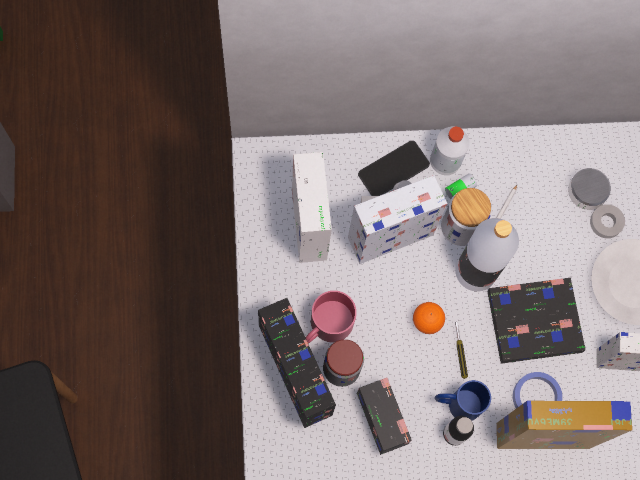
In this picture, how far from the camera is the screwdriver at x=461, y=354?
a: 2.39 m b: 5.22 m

a

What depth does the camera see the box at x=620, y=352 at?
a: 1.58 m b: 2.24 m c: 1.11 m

b

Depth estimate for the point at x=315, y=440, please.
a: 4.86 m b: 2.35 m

b

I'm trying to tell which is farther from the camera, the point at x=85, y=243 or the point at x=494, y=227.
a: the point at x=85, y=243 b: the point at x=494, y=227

a

